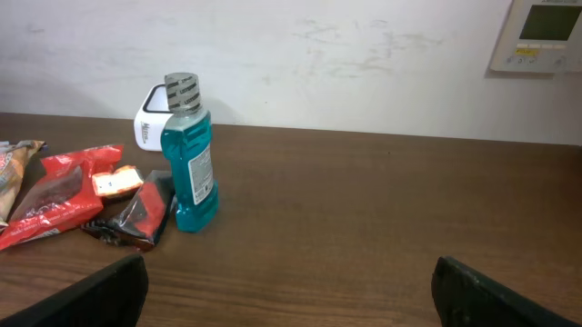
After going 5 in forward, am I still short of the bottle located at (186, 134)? yes
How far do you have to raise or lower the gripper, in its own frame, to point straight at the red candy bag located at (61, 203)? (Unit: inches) down 4.1
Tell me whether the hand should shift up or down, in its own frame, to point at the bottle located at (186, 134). down
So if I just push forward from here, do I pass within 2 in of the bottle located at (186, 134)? no
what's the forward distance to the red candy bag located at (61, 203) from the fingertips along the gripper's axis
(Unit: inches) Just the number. 7.9
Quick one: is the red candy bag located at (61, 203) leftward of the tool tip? yes
